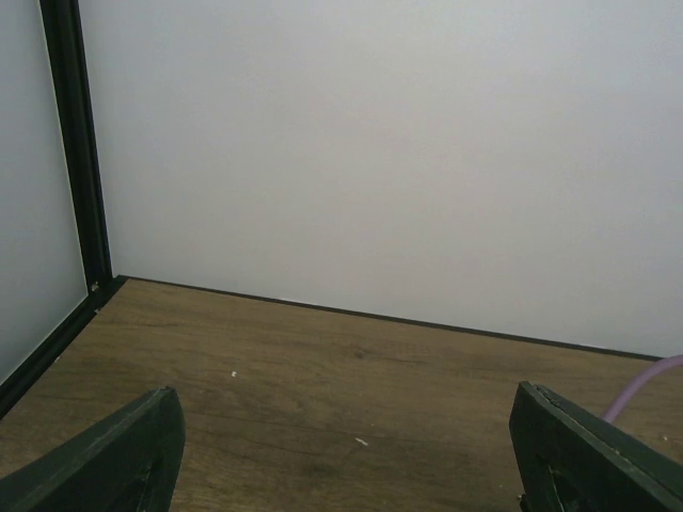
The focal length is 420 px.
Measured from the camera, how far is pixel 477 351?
0.661 m

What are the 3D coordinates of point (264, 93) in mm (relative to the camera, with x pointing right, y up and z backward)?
(-110, 224, -562)

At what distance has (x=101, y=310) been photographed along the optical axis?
0.595 meters

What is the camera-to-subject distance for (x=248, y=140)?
1.944ft

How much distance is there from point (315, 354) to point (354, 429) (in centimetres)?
13.2

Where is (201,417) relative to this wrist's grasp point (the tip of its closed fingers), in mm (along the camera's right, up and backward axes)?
(-165, -145, -378)

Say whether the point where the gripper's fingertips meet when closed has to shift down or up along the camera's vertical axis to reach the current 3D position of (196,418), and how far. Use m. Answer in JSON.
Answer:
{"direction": "down", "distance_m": 0.146}

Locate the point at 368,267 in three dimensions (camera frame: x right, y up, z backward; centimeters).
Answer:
(3.7, -1.2, -68.3)

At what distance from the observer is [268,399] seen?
20.14 inches

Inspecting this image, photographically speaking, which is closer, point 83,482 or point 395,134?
point 83,482

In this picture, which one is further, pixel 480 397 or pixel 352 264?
pixel 352 264

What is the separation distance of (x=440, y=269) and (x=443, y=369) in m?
0.162

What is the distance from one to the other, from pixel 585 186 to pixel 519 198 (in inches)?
3.76

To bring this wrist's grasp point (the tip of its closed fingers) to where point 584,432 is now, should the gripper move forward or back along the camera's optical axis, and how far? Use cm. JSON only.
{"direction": "back", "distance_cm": 2.7}

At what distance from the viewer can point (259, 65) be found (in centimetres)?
54.5

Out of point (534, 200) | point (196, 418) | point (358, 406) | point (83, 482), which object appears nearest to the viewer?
point (83, 482)

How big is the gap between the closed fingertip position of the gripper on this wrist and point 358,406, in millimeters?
456

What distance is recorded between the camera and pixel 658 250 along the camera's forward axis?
25.80 inches

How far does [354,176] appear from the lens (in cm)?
61.3

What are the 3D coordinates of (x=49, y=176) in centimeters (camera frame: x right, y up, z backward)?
(-40.1, 11.3, -56.0)

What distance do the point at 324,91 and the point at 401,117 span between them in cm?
11.0

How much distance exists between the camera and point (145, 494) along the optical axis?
0.264 feet

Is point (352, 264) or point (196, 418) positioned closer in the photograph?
point (196, 418)

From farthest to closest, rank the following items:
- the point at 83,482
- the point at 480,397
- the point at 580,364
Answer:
the point at 580,364
the point at 480,397
the point at 83,482

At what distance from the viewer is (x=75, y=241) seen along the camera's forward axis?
2.093ft

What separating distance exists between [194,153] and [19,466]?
16.51 inches

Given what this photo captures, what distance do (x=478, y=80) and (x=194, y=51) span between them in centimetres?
37.3
